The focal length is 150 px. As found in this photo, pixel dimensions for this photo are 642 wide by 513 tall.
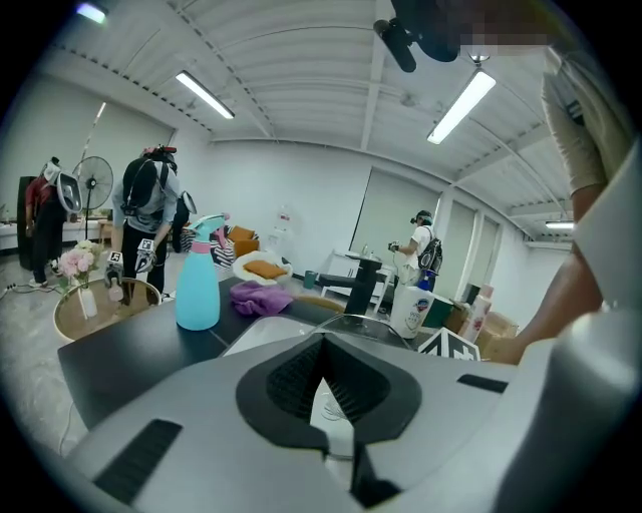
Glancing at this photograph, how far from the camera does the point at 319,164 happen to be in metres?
2.751

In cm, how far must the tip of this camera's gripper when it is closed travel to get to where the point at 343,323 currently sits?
30.6

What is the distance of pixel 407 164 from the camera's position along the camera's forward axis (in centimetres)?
233.8

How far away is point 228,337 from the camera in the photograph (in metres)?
0.233

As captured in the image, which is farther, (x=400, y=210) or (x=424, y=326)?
(x=400, y=210)

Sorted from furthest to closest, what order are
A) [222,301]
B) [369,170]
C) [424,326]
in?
[369,170]
[424,326]
[222,301]

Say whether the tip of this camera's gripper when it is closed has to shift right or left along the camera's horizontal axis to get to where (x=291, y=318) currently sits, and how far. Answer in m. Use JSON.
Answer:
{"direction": "left", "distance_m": 0.086}

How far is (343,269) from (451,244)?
2.429 metres

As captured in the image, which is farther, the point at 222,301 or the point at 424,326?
the point at 424,326

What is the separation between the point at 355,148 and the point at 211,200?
3.440m

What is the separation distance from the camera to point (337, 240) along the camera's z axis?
2909 mm

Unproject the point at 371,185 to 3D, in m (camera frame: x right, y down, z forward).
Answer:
(1.002, -1.452, 2.777)

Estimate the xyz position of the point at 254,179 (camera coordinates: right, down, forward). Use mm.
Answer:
(-1462, -1717, 2932)

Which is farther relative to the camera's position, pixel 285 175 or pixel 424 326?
pixel 285 175

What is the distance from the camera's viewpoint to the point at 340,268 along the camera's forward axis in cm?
241.5

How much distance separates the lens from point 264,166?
9.427 feet

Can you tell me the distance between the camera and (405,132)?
1795mm

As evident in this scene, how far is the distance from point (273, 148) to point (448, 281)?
4.754m

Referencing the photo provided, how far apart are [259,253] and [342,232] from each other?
1.577 m

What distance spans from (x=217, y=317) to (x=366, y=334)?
1.152 ft

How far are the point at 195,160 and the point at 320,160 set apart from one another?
3.157 metres

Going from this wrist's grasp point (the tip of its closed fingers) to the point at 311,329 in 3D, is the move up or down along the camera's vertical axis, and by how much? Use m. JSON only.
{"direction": "down", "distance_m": 0.124}

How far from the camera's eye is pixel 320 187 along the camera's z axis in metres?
2.813

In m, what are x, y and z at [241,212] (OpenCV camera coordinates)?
(-1.771, -1.008, 3.052)

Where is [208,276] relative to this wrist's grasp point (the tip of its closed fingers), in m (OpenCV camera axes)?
(-0.193, -0.024, 0.104)

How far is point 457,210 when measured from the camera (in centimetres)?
251.3

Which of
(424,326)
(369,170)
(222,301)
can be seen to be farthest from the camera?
(369,170)
